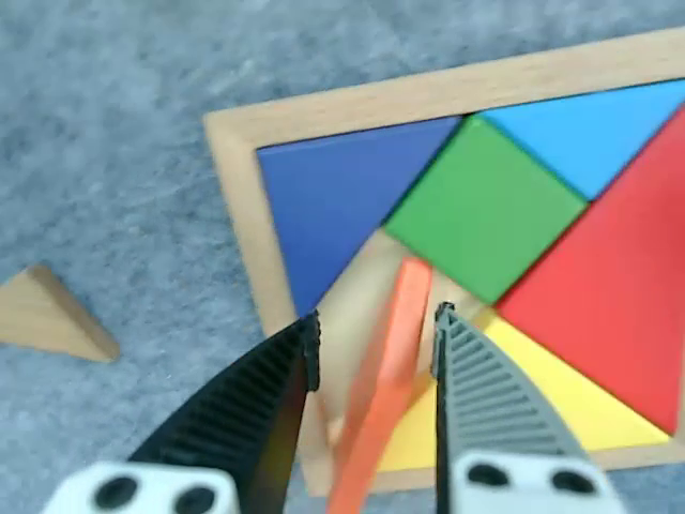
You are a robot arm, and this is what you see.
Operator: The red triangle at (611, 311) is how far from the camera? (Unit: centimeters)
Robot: 12.6
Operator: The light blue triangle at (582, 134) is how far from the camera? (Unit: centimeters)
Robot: 11.1
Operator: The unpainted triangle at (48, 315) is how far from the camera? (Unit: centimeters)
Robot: 13.2
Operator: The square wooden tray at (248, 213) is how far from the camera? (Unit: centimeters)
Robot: 12.1
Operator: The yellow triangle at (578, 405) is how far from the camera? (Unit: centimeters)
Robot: 13.7
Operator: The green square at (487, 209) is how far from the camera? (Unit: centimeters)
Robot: 11.7
